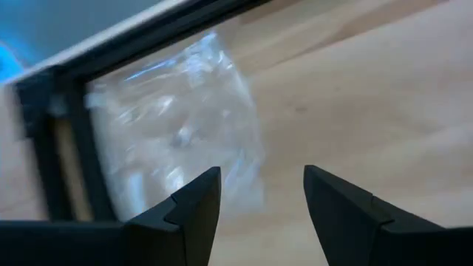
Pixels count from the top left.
gripper has to go left to reach the black frame rail at x=90, y=151? Answer yes or no.
Answer: Yes
how much further forward from the jaw tips to the black frame rail at x=90, y=151
Answer: About 135 millimeters
